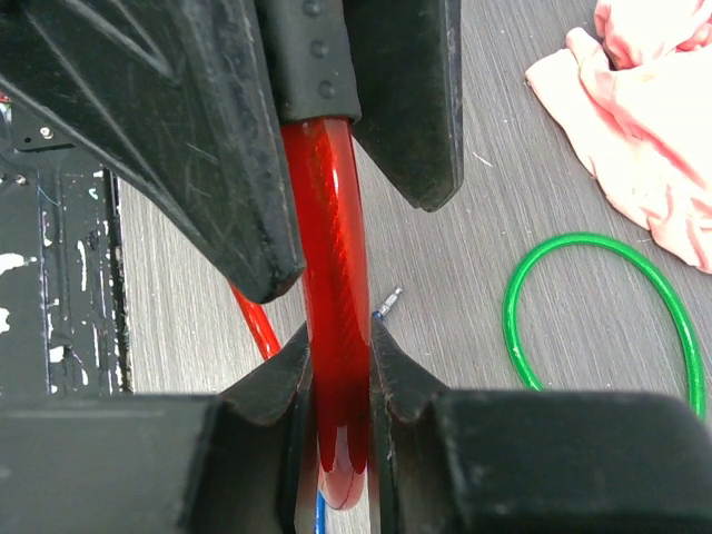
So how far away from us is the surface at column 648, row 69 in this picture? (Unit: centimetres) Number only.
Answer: 41.4
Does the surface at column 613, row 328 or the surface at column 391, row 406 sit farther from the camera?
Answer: surface at column 613, row 328
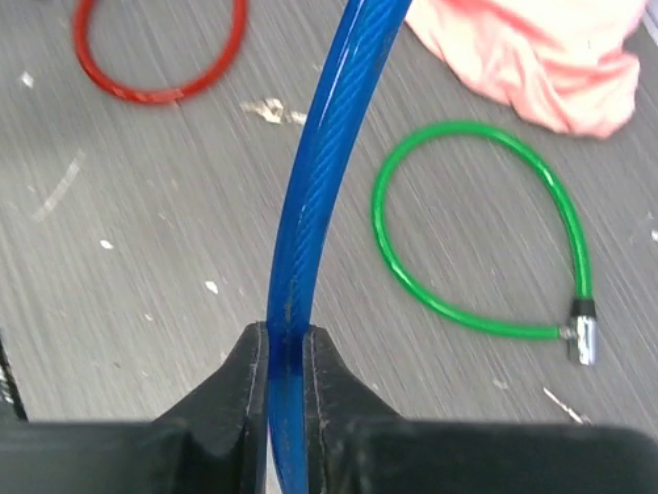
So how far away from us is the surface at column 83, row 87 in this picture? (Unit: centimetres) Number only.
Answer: 50.0
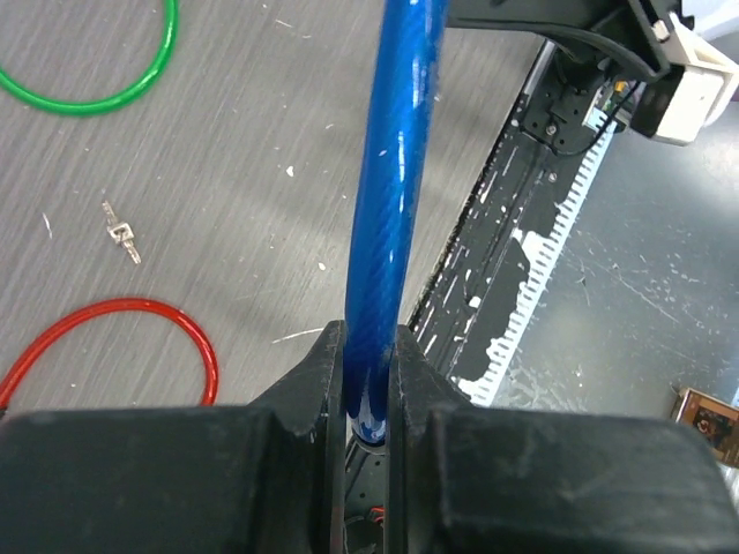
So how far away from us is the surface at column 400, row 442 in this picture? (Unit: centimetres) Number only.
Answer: 7.2
